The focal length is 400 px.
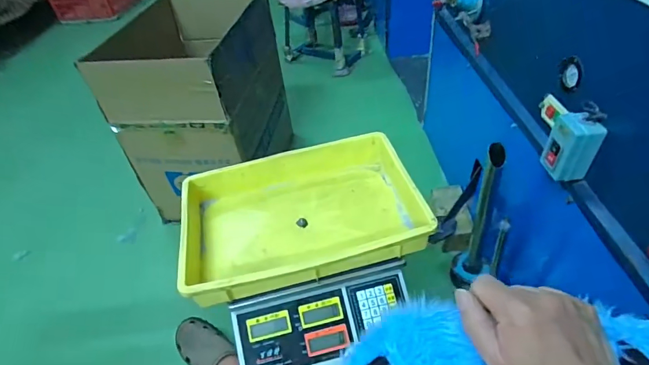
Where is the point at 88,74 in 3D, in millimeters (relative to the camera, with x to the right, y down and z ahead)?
(-608, -278, 1032)

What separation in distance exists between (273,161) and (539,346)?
513 mm

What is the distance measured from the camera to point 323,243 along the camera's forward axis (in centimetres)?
62.9

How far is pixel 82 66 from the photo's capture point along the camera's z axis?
102.3 cm

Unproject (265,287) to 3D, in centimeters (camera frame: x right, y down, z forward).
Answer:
(-8.2, 14.6, 55.7)

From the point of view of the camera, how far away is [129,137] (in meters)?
1.14

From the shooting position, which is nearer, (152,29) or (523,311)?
(523,311)

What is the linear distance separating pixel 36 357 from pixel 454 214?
151.2cm

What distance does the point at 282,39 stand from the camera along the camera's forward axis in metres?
2.10

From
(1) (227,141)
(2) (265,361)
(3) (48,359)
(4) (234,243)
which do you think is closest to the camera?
(2) (265,361)

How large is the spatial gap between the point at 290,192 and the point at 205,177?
5.86 inches

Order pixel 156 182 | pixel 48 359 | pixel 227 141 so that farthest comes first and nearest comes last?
pixel 48 359, pixel 156 182, pixel 227 141

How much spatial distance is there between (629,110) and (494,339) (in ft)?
1.50

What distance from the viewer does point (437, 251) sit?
3.973ft

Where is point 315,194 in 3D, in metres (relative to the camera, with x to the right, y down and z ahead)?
(-0.016, 0.022, 0.691)

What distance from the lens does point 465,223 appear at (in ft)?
3.96

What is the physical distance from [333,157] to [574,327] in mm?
474

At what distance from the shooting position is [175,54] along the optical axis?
141.9cm

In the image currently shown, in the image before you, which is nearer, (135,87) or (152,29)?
(135,87)

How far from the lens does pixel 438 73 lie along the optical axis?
142.8 cm

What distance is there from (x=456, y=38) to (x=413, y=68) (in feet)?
2.95

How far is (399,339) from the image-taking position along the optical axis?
33.7 cm

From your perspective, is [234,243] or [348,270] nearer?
[348,270]
